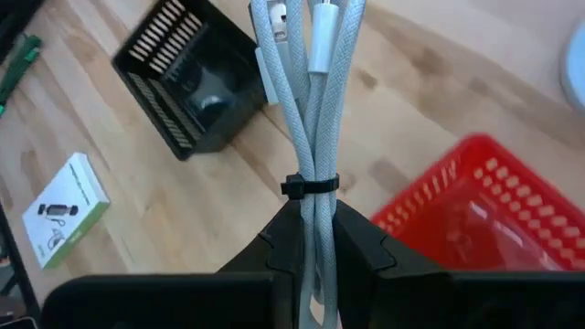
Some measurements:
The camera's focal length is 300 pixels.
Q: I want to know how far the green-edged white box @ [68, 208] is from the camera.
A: Depth: 13.6 in.
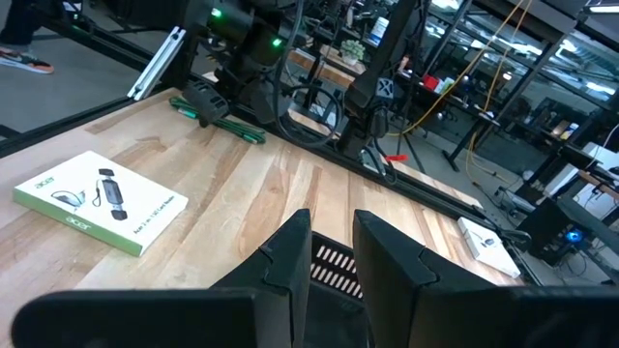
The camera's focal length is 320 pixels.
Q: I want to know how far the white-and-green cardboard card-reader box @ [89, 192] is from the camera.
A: Depth: 11.3 in.
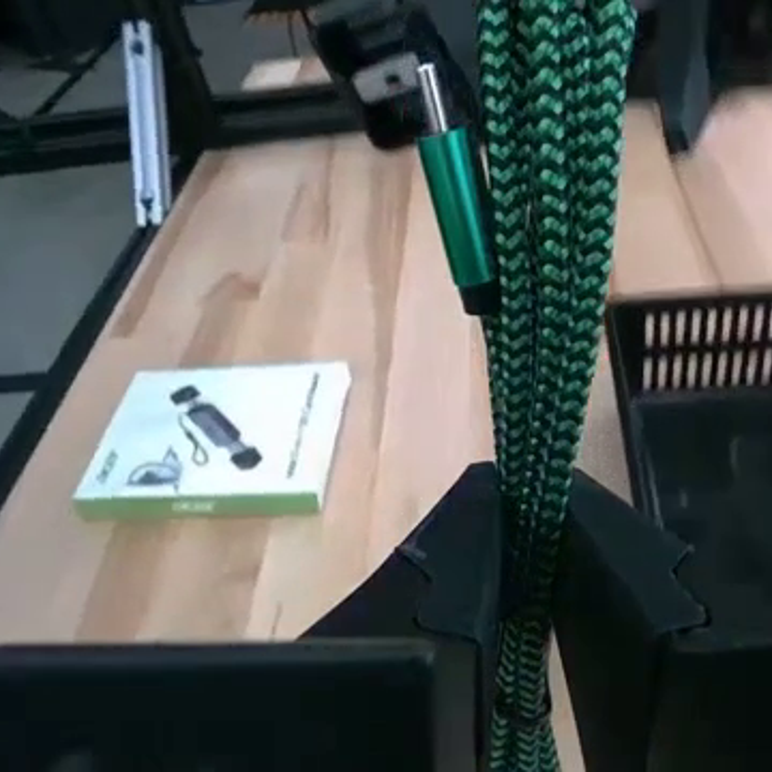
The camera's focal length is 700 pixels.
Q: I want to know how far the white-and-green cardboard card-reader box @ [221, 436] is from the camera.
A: Depth: 13.1 in.
